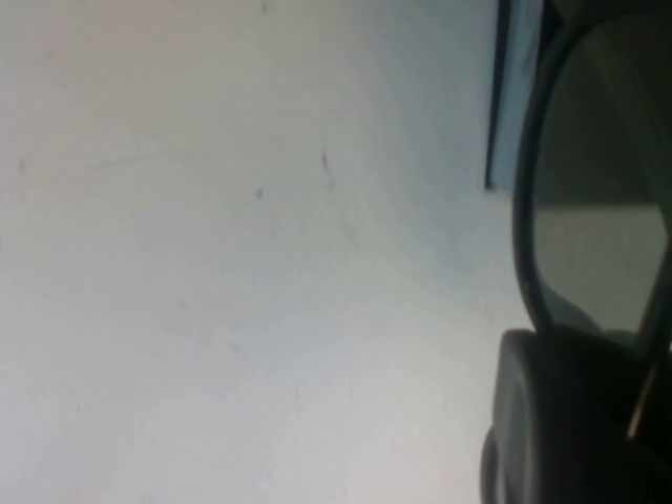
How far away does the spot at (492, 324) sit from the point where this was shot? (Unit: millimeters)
218 millimetres
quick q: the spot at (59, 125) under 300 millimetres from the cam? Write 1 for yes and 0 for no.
1
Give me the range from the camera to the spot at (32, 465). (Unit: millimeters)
238 millimetres
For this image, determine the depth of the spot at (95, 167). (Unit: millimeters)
206 millimetres
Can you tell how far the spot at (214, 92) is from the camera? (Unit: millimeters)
198 millimetres
